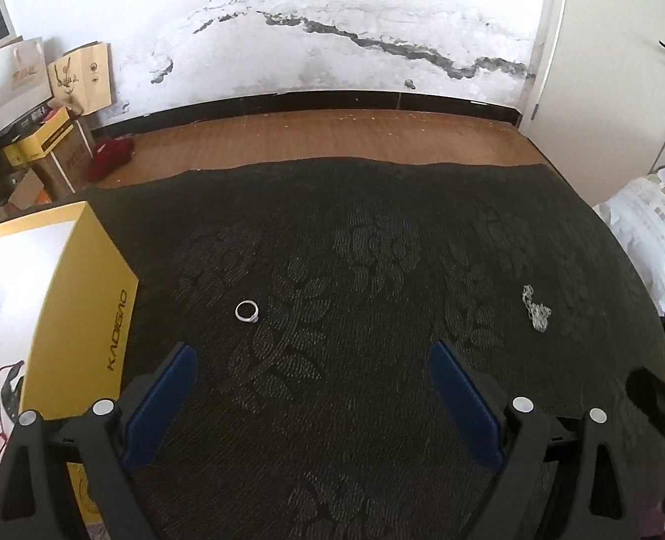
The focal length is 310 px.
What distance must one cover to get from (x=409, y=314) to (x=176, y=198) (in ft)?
0.964

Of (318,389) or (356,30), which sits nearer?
(318,389)

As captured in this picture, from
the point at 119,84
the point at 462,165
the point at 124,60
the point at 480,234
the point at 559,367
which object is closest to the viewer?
the point at 559,367

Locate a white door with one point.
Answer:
(621, 61)

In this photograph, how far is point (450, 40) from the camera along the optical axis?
1.113 meters

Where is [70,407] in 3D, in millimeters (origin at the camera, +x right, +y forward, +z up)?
(-163, 125, -91)

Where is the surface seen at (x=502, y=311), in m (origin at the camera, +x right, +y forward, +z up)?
(0.164, 0.259, -0.041)

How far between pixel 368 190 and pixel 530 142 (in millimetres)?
1687

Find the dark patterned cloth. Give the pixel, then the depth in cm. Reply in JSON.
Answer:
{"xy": [358, 259], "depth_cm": 28.7}

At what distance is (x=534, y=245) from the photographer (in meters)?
0.312

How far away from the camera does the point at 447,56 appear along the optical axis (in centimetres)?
118.5

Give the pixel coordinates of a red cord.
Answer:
(3, 436)

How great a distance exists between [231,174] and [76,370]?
0.952 ft

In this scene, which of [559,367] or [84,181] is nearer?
[559,367]

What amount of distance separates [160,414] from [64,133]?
1405 mm

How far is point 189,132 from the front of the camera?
4.100 ft

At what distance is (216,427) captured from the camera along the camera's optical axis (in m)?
0.190

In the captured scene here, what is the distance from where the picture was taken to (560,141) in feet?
3.859

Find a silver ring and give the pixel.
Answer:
(246, 311)

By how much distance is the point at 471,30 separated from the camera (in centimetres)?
105.6

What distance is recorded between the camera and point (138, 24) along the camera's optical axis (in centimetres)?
80.2

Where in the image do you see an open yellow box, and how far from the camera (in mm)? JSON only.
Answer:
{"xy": [110, 294], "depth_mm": 202}
